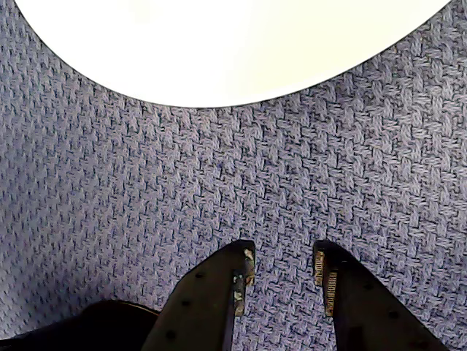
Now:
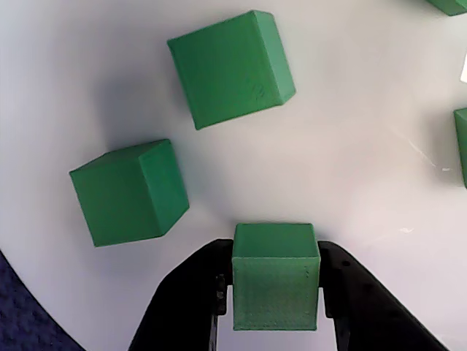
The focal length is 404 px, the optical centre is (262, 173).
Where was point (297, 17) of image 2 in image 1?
out of view
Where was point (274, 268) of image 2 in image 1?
out of view
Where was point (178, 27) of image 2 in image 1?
out of view
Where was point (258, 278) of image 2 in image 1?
out of view
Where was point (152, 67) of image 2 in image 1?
out of view
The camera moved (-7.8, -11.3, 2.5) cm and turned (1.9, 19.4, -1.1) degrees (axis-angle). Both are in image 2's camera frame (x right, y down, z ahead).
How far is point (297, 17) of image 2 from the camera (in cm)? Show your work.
Match in image 1: out of view, so can't triangulate
Depth ≈ 10.1 cm
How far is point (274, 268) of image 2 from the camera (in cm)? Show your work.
Match in image 1: out of view, so can't triangulate
Depth ≈ 9.8 cm
